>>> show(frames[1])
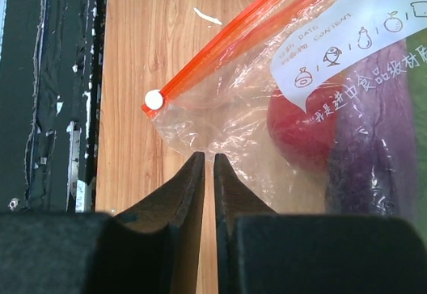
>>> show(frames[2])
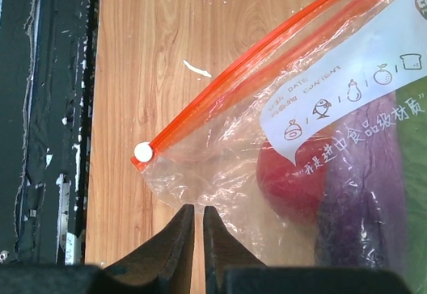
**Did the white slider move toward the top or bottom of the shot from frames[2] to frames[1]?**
Top.

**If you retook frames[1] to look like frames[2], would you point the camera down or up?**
Up.

